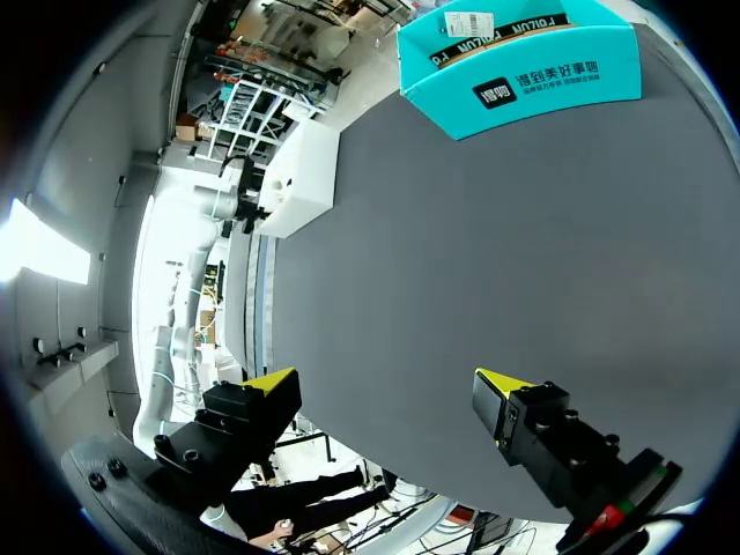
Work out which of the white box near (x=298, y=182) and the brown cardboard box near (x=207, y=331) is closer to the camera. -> the white box
